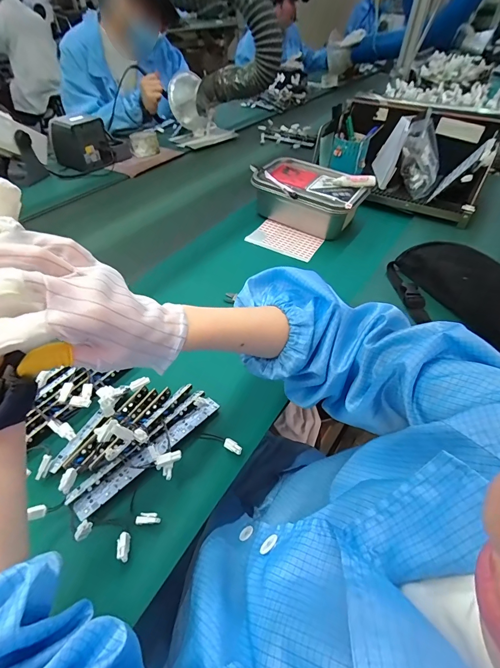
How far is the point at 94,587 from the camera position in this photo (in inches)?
12.54

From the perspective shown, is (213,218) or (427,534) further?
(213,218)

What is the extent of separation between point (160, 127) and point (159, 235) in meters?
0.641

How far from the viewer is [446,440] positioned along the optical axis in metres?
0.267

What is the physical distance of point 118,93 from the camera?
117.0cm

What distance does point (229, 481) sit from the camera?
39.9 cm

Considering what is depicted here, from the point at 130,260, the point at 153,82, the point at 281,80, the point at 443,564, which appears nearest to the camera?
the point at 443,564

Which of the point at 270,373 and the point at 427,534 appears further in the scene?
the point at 270,373

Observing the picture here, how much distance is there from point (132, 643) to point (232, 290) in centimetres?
72.5

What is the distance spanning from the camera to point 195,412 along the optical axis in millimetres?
440

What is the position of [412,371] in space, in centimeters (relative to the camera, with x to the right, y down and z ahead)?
(14.4, 3.3, 29.7)

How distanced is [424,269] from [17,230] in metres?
0.625

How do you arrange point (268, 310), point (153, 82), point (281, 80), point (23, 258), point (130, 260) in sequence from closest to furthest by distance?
point (23, 258)
point (268, 310)
point (130, 260)
point (153, 82)
point (281, 80)

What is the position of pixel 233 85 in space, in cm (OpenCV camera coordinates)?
(-4.8, -72.2, 97.5)

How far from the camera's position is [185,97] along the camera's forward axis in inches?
42.28

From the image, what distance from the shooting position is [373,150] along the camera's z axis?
35.09 inches

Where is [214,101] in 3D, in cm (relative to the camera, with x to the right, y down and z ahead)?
(-10.8, -71.7, 103.5)

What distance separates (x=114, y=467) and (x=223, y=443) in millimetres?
128

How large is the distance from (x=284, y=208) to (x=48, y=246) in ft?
1.943

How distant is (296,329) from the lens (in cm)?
34.8

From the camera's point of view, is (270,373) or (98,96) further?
(98,96)

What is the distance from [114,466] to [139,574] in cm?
11.1

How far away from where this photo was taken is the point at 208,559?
338mm
